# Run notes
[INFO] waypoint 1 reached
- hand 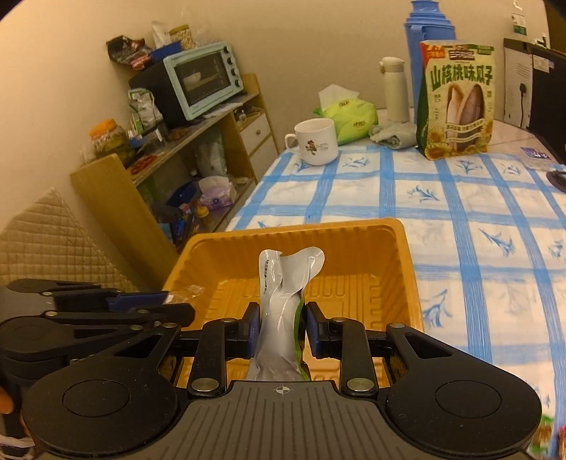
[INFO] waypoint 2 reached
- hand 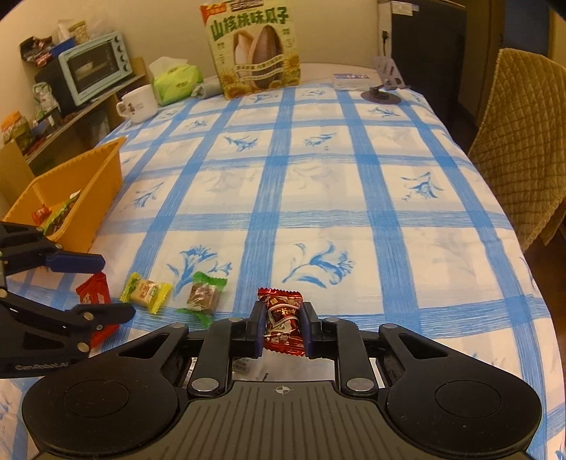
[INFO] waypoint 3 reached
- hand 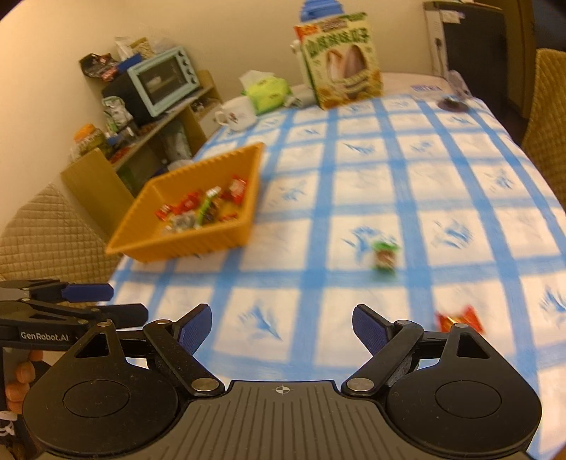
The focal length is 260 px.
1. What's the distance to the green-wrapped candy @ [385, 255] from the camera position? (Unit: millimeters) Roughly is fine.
283 millimeters or so.
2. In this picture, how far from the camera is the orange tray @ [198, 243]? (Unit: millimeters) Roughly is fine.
371 millimeters, roughly.
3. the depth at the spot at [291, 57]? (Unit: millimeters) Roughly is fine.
1138 millimeters.
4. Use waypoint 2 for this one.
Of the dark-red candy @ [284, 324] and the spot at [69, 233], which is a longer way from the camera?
the spot at [69, 233]
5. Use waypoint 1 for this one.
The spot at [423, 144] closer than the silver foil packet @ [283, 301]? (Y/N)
N
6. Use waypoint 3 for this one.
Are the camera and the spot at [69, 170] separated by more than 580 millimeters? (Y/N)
Y
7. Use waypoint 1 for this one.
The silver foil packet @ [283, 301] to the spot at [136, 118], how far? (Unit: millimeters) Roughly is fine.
That's roughly 1178 millimeters.
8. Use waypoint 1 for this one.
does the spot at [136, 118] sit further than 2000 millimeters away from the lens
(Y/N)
N
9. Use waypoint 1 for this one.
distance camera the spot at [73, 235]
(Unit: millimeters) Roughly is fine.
The spot at [73, 235] sits about 652 millimeters away.
